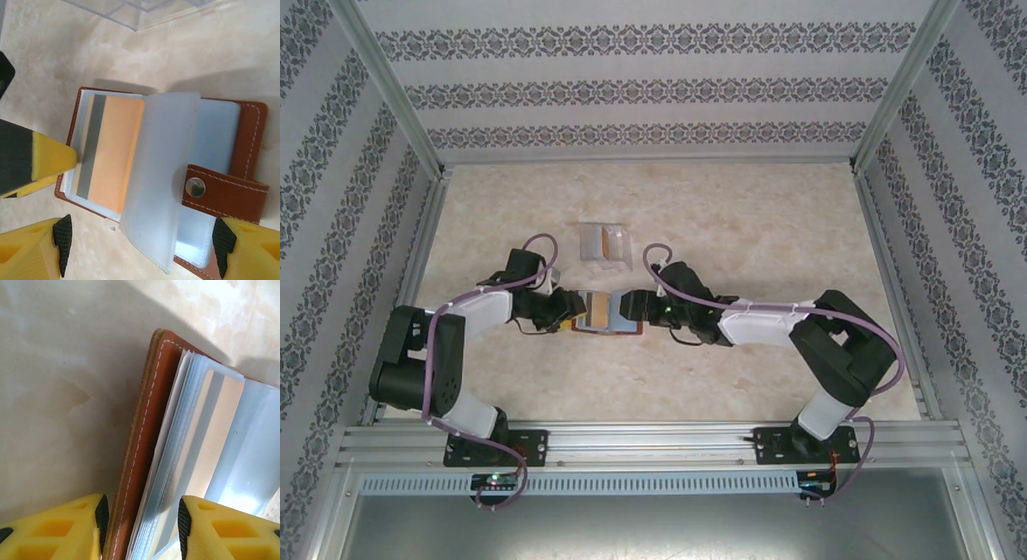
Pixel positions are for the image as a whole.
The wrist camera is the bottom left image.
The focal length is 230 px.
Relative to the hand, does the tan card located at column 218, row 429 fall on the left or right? Right
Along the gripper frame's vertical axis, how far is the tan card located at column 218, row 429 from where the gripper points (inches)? Up by 0.8 in
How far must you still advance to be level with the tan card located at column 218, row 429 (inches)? 1.1 in
